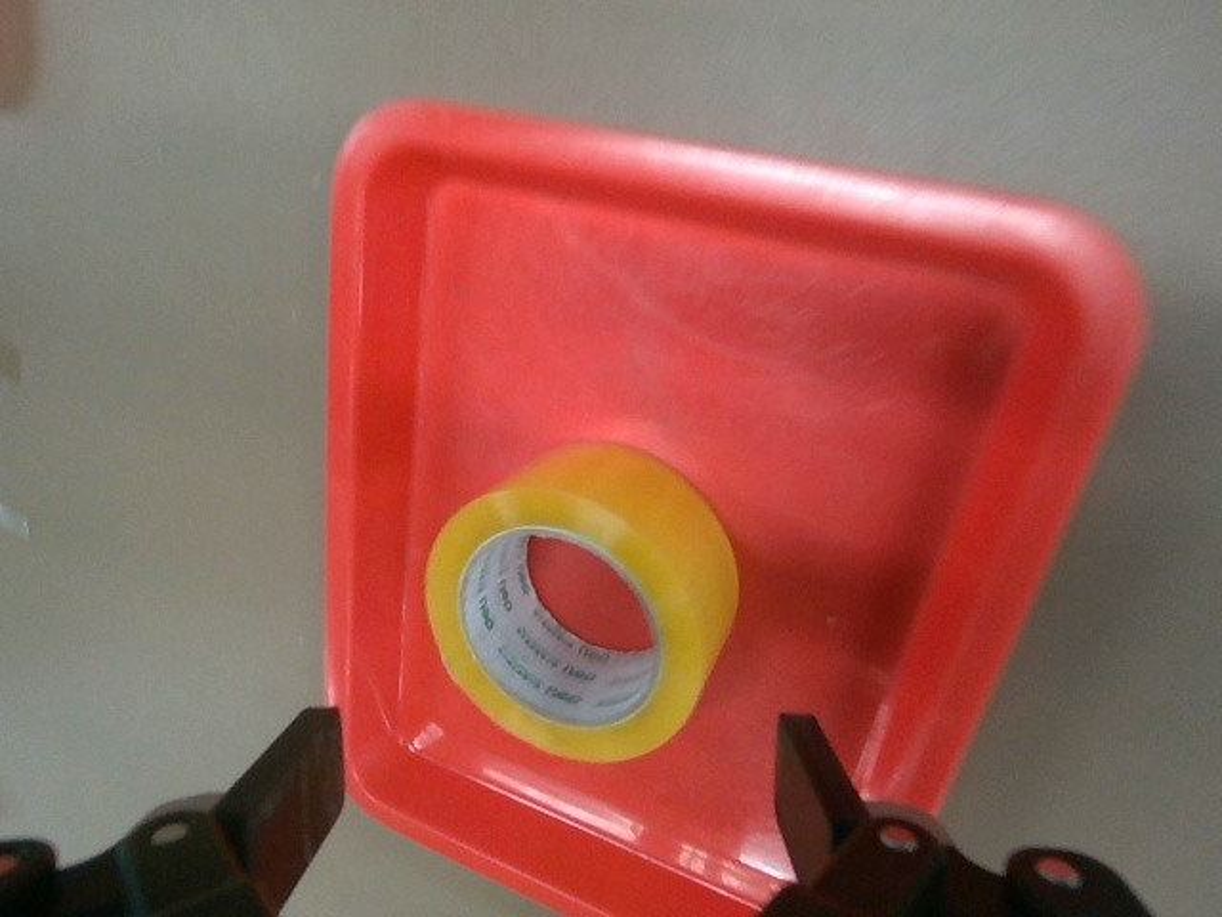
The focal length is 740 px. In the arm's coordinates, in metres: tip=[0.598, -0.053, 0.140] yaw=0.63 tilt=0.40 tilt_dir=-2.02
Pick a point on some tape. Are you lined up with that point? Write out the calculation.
Tape: at (674, 539)
Spot straight below the gripper: (674, 566)
Gap right in the picture ≈ -0.002 m
Gap up in the picture ≈ 0.005 m
Picture right, in the arm's axes = (cos(yaw), sin(yaw)) = (cos(0.63), sin(0.63)) = (0.808, 0.589)
Picture up, in the arm's axes = (-sin(yaw), cos(yaw)) = (-0.589, 0.808)
Move = gap right × picture right + gap up × picture up = -0.002 × (0.808, 0.589) + 0.005 × (-0.589, 0.808) = (-0.005, 0.003) m
New position = tip + move = (0.598, -0.053) + (-0.005, 0.003) = (0.593, -0.050) m
Distance to move = √((-0.005)² + 0.003²) = 0.006 m
Lined up (within 0.02 m)? 0.006 < 0.02, so yes
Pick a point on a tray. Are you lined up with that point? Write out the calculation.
Tray: at (860, 381)
Spot straight below the gripper: (674, 566)
Gap right in the picture ≈ 0.052 m
Gap up in the picture ≈ 0.056 m
Picture right, in the arm's axes = (cos(yaw), sin(yaw)) = (cos(0.63), sin(0.63)) = (0.808, 0.589)
Picture up, in the arm's axes = (-sin(yaw), cos(yaw)) = (-0.589, 0.808)
Move = gap right × picture right + gap up × picture up = 0.052 × (0.808, 0.589) + 0.056 × (-0.589, 0.808) = (0.009, 0.076) m
New position = tip + move = (0.598, -0.053) + (0.009, 0.076) = (0.607, 0.023) m
Distance to move = √(0.009² + 0.076²) = 0.077 m
Lined up (within 0.02 m)? 0.077 ≥ 0.02, so no
